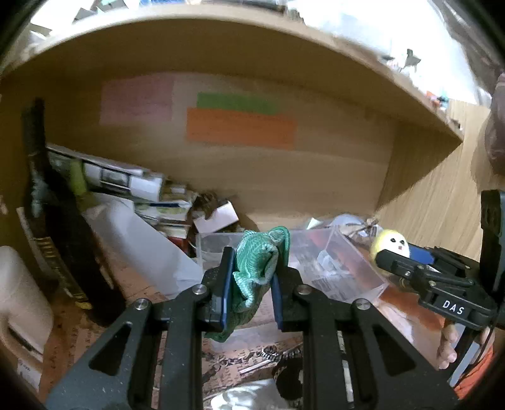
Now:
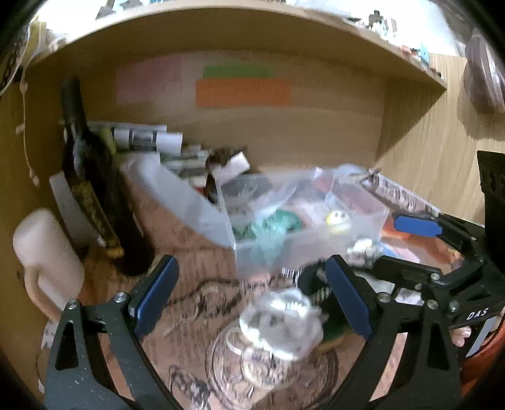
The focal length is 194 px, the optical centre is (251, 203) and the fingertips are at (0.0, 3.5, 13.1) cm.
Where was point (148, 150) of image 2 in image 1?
[121, 194]
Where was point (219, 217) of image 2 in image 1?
[197, 274]
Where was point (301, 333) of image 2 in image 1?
out of view
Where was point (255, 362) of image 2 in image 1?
out of view
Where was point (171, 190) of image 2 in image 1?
[145, 243]
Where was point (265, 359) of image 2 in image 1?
out of view
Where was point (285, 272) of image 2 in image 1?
[265, 347]
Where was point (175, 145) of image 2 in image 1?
[152, 192]
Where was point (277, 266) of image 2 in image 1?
[257, 343]
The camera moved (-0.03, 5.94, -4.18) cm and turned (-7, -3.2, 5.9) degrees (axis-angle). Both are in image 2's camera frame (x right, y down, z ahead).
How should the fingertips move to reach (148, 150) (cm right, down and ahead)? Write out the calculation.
Same point in image 1: (121, 194)
Lens distortion: too large to triangulate
Estimated depth ≈ 25.8 cm
Right of the camera ≈ -15.7 cm
Down from the camera ≈ -8.1 cm
Offset = (right, down, depth) − fingertips = (-15.7, -8.1, 25.8) − (0.0, 3.5, 13.1) = (-15.7, -11.6, 12.7) cm
Between the fingers? no
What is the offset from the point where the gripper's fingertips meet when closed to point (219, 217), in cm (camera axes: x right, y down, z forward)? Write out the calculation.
Same point in image 1: (197, 274)
Lens distortion: too large to triangulate
Estimated depth ≈ 34.9 cm
Right of the camera ≈ -6.0 cm
Down from the camera ≈ 2.5 cm
Offset = (right, down, depth) − fingertips = (-6.0, 2.5, 34.9) − (0.0, 3.5, 13.1) = (-6.0, -1.0, 21.8) cm
Between the fingers? no
